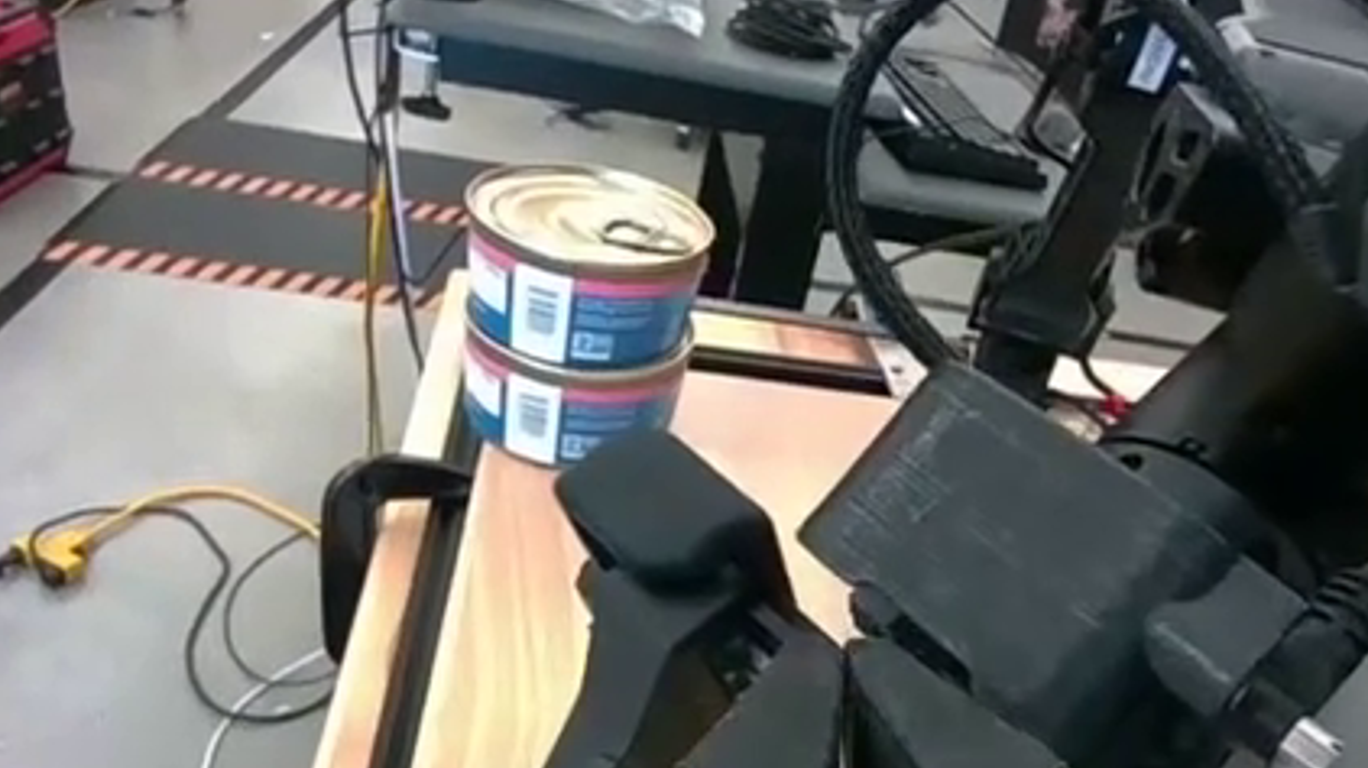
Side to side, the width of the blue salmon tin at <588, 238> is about 79 millimeters.
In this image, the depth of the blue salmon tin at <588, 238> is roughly 347 millimeters.
